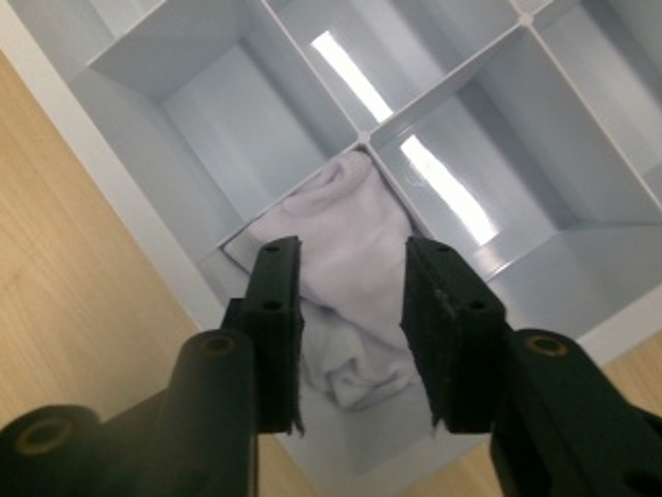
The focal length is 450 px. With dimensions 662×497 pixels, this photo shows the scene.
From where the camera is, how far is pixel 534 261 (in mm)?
178

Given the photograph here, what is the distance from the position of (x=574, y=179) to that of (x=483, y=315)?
0.121 m

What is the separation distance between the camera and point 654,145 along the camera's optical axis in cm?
18.6

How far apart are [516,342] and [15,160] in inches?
8.73

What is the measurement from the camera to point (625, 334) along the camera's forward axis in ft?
0.371

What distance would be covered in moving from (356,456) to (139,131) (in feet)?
0.400

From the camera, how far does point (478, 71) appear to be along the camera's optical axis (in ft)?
0.575

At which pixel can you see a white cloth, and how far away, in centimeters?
(342, 280), 14.1 centimeters

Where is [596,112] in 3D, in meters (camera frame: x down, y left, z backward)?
(-0.055, -0.108, -0.186)

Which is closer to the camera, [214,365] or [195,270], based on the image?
[214,365]

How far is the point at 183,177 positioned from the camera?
15.8 centimetres

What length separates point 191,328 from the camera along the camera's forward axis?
200 millimetres

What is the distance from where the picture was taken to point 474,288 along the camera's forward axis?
0.080 metres

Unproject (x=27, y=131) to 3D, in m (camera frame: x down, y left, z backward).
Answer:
(-0.053, 0.137, -0.197)

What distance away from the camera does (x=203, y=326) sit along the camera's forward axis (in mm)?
118

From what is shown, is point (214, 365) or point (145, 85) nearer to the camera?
point (214, 365)

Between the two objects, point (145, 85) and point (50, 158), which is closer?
point (145, 85)

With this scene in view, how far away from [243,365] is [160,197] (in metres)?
0.077
